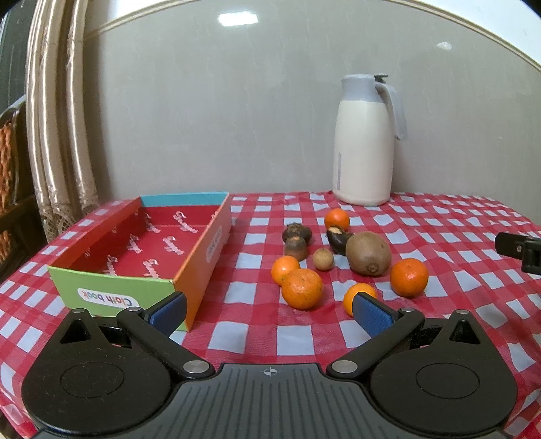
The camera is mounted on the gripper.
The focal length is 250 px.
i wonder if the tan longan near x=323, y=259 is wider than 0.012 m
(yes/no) Yes.
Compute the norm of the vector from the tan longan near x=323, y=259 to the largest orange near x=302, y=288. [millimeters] 74 mm.
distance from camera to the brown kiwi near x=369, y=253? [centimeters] 26.1 cm.
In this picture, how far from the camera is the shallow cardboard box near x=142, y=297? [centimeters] 19.0 cm.
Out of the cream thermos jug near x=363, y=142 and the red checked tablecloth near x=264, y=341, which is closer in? The red checked tablecloth.
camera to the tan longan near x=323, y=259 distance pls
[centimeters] 28.5 cm.
